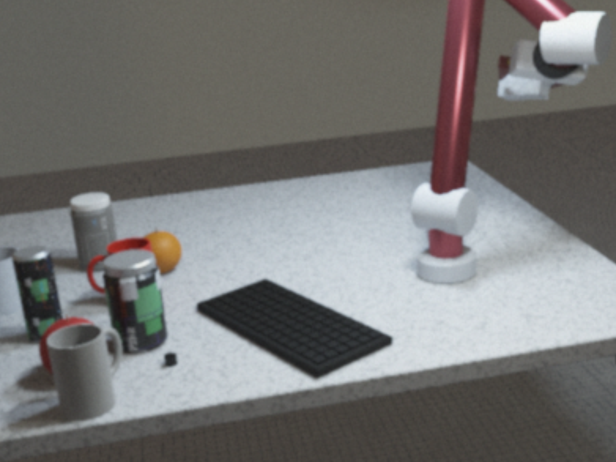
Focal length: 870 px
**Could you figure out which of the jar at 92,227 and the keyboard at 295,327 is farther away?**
the jar

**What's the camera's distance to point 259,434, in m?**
approximately 2.57 m

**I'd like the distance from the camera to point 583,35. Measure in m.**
approximately 1.19 m

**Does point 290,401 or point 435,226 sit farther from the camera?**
point 435,226

